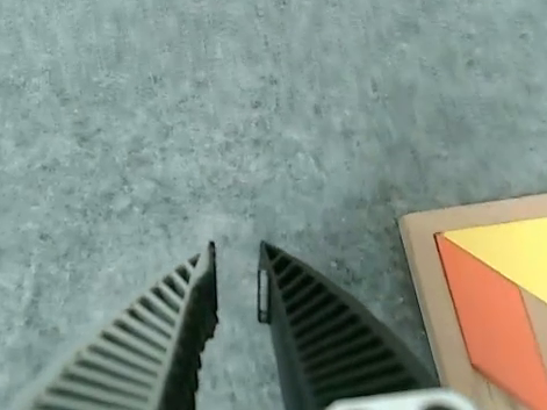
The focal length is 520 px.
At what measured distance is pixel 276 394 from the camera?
0.631 feet

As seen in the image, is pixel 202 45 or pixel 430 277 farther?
pixel 202 45

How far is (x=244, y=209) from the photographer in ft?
0.713

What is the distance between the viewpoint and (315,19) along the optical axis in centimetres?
25.4

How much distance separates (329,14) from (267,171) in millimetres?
91

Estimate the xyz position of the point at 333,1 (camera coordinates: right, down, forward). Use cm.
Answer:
(3.0, -10.2, 25.8)

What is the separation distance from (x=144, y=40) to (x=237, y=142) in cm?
7.2

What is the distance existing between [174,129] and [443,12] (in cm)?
14.4

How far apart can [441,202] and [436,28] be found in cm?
9.2

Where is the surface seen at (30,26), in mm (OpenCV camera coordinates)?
(-118, -87, 253)

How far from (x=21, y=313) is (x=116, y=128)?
85 millimetres

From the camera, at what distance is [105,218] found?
0.214 meters

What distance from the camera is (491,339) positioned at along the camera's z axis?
0.191 meters

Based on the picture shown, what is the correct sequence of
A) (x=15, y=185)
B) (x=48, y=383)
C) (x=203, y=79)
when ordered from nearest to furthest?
(x=48, y=383), (x=15, y=185), (x=203, y=79)

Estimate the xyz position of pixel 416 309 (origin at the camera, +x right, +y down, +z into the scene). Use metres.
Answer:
(0.055, 0.040, 0.204)

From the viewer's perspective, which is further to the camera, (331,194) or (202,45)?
(202,45)

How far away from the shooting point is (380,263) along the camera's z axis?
0.210 m

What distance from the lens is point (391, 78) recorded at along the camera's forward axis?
0.242m

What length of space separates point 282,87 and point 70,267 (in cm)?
11.9

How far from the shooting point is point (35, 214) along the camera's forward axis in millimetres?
214

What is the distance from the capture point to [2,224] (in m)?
0.212

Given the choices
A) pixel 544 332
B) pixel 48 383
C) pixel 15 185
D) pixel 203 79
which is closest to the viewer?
pixel 48 383

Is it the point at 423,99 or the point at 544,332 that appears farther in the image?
the point at 423,99
